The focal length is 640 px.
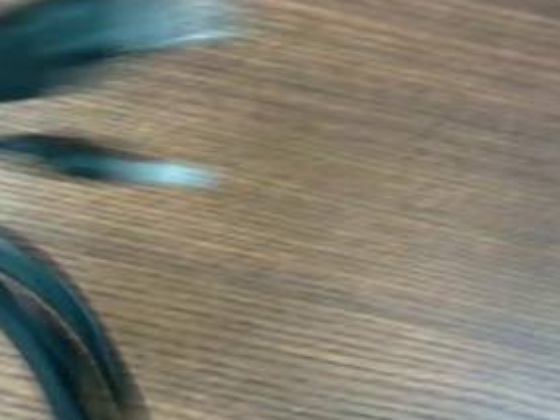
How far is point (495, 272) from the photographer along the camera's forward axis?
205 millimetres

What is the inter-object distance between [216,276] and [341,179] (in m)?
0.047

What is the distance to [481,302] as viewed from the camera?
203 mm

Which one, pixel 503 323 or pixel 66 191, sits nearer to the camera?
pixel 66 191

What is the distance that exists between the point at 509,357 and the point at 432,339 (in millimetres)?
23

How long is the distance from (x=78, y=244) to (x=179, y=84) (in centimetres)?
5.7

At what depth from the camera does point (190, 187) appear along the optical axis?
19.0 cm

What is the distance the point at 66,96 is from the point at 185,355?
85mm

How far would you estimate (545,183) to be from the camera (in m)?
0.210

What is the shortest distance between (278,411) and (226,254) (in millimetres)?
48

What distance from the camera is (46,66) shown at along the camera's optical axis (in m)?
0.186

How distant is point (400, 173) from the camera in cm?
20.2

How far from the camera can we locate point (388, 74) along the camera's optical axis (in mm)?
205

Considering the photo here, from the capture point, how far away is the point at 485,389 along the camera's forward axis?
0.201 metres

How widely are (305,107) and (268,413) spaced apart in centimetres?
9.1

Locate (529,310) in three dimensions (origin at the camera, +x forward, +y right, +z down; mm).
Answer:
(205, 71, 29)

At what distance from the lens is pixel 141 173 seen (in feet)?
0.617

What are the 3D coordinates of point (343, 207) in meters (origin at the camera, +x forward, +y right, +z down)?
(0.198, 0.018, -0.001)

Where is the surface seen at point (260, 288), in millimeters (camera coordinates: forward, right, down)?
(191, -7, 23)
